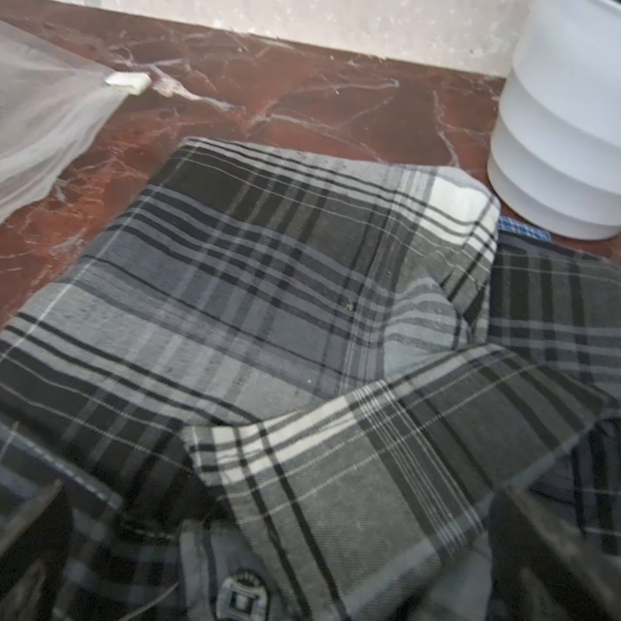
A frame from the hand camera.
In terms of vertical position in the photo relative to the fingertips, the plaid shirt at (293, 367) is further up.
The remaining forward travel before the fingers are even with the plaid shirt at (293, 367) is 6 cm.
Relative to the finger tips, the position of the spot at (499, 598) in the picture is lower.
